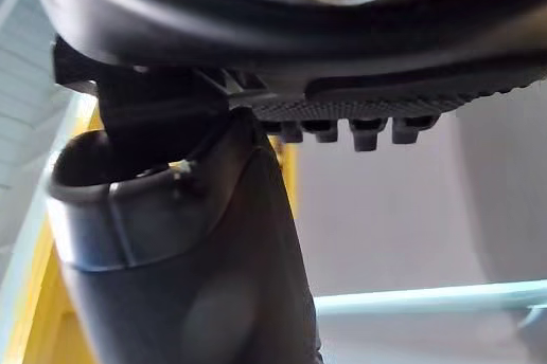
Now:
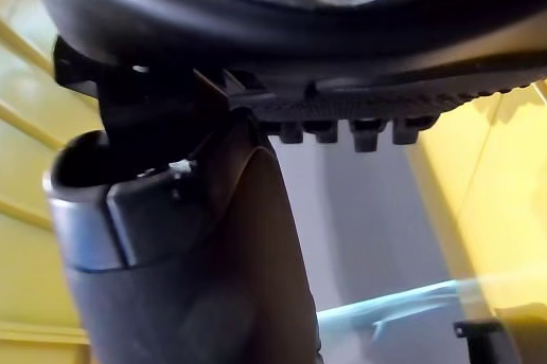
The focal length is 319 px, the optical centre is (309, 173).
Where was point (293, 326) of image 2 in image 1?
on the gripper
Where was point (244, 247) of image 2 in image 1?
on the gripper
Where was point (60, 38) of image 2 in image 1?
on the gripper
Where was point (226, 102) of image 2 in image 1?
on the gripper
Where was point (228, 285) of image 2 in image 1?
on the gripper
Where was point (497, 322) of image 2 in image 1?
out of view
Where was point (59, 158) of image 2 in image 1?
on the gripper
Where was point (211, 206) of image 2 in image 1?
on the gripper
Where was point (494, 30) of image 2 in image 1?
on the gripper
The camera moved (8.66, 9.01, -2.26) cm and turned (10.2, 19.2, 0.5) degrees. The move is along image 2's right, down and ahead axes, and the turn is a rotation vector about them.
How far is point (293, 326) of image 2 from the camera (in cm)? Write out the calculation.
Match in image 1: it moves with the camera, so can't triangulate
Depth ≈ 8.2 cm
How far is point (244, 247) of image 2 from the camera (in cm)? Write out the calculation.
Match in image 1: it moves with the camera, so can't triangulate
Depth ≈ 6.7 cm
